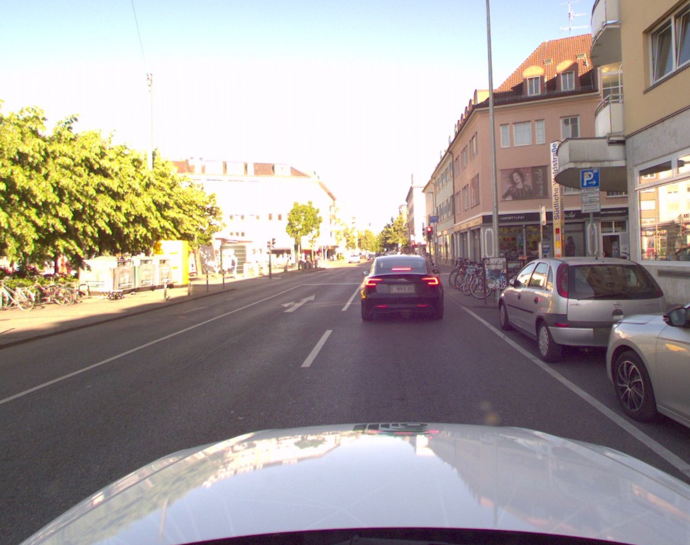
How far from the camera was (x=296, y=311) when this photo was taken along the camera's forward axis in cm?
1247

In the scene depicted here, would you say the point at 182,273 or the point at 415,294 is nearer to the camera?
the point at 415,294

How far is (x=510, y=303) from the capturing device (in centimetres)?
795

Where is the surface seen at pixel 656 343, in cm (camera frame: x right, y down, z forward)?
(261, 58, 361)

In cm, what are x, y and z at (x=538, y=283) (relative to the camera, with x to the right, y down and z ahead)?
(290, 16, 654)

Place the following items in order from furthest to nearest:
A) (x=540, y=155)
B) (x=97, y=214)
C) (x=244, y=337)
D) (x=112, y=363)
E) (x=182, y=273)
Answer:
1. (x=540, y=155)
2. (x=182, y=273)
3. (x=97, y=214)
4. (x=244, y=337)
5. (x=112, y=363)

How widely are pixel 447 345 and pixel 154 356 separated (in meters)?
4.67

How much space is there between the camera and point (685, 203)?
11336 millimetres

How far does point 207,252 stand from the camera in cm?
4720

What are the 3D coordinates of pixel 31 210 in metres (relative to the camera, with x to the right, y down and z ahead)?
(-11.30, -2.28, 17.67)

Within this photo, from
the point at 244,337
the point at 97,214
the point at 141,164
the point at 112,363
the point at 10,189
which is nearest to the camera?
the point at 112,363

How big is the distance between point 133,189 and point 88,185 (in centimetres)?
242

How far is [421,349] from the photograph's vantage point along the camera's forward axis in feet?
23.2

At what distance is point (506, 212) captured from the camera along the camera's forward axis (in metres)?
29.6

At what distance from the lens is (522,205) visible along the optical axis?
29.3 metres

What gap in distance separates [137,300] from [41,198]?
15.7 feet

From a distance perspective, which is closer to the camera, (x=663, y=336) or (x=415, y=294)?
(x=663, y=336)

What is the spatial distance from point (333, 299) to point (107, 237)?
12.2 m

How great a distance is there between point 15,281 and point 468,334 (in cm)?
1548

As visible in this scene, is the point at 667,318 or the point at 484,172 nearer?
the point at 667,318

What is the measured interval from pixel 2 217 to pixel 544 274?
1562cm

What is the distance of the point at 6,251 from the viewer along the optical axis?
61.9ft

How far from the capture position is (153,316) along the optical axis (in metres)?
13.9
